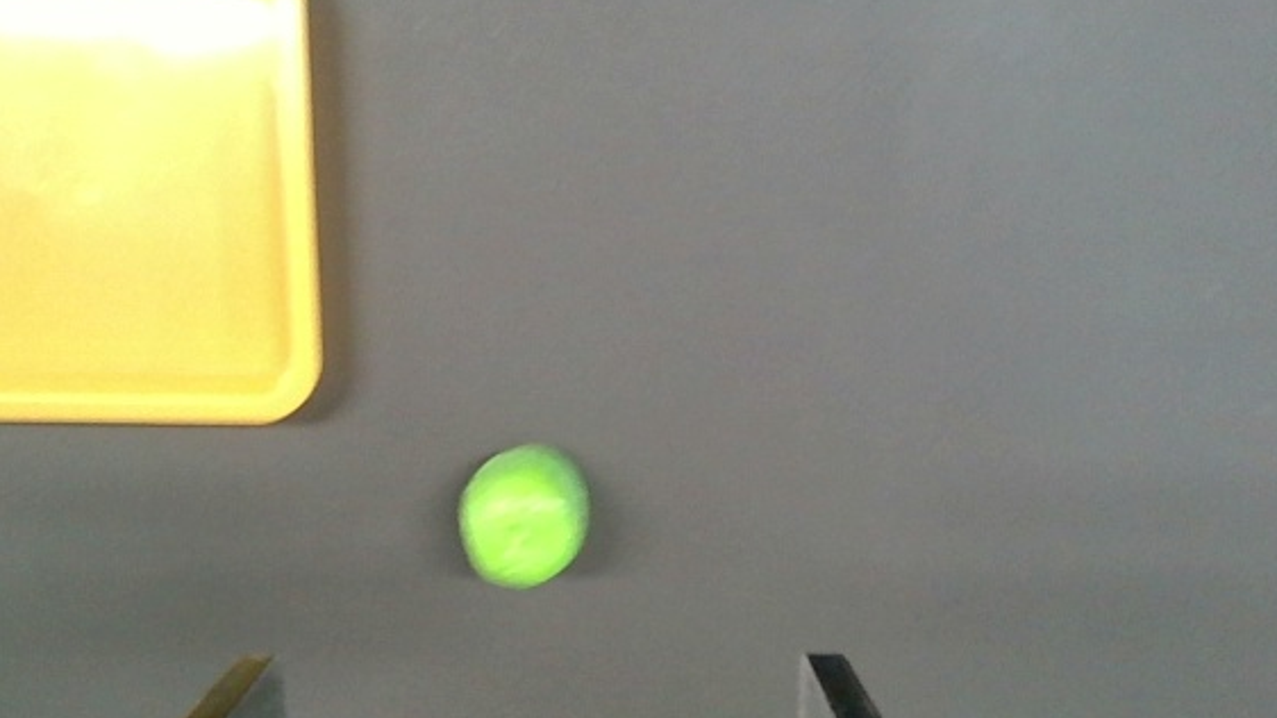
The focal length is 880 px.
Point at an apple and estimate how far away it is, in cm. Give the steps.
Location: (526, 516)
Edges: (523, 446), (523, 589)
Span in the image = 589 - 446 = 143 px
Physical span ≈ 8.3 cm
Depth = focal length · physical span / span in the image = 880 · 8.3 / 143 = 51.1 cm
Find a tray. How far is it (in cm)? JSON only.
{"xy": [301, 169], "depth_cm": 48.1}
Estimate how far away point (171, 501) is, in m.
0.545
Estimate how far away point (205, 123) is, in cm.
50.0
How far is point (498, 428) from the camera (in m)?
0.540
